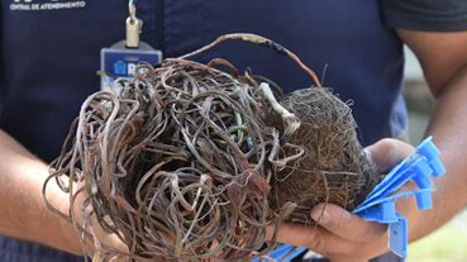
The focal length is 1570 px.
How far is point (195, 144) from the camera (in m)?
1.248
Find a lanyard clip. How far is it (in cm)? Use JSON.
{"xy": [133, 25], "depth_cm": 153.2}
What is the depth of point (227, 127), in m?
1.271
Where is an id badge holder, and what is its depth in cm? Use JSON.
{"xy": [127, 55], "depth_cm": 154.1}
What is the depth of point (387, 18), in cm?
159.7
